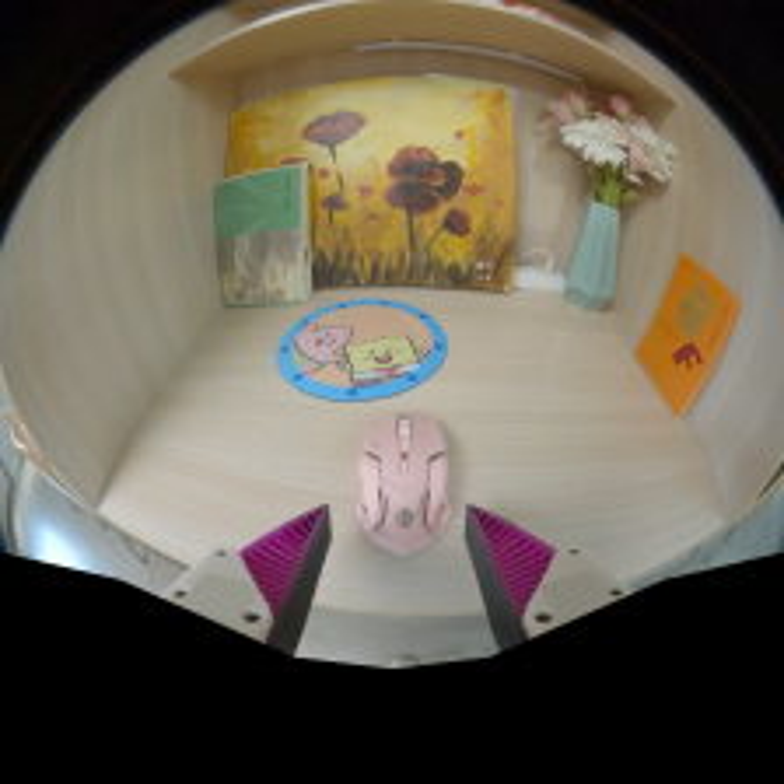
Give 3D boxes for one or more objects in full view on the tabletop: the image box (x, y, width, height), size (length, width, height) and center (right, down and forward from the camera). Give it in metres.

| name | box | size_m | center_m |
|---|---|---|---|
| pink computer mouse | [357, 413, 95, 143] | [0.108, 0.062, 0.040] | [0.009, 0.066, 0.220] |

